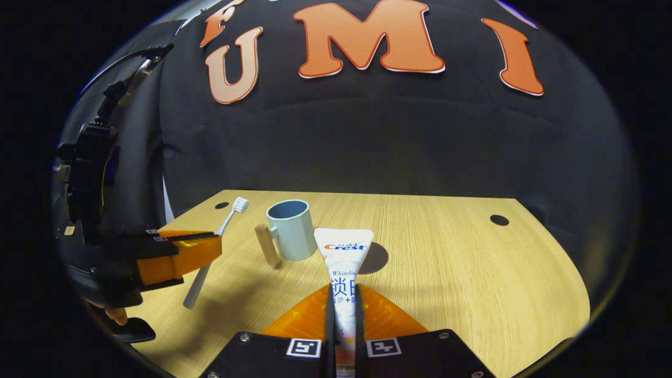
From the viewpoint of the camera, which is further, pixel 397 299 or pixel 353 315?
pixel 397 299

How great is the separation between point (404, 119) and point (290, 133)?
0.315 meters

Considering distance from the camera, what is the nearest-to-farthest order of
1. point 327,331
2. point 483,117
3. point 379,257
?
point 327,331
point 379,257
point 483,117

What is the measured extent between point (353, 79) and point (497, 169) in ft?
1.487

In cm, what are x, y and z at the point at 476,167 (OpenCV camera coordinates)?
(36.7, -7.1, 42.4)

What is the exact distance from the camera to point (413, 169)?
0.496 meters

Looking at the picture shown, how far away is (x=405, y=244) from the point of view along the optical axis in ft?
1.101

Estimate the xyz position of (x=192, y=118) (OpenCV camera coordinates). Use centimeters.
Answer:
(-59.3, -34.5, 60.7)

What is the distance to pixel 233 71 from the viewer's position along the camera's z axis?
474mm

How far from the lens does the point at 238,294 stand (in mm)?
244

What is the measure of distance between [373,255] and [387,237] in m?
0.063

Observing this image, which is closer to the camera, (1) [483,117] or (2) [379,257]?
(2) [379,257]

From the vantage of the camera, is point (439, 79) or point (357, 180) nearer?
point (439, 79)

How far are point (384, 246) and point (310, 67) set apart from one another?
50.6cm

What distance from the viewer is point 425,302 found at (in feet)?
0.672

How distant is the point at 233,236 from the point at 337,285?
383mm

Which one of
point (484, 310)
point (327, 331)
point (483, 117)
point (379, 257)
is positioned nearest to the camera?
point (327, 331)

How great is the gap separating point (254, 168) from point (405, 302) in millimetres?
650

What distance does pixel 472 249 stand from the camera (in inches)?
11.14

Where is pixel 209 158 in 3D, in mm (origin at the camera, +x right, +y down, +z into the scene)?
(-532, -155, 702)

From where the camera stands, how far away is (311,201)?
56.6cm

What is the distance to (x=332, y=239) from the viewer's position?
0.538 feet

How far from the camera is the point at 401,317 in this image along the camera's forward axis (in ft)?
0.270
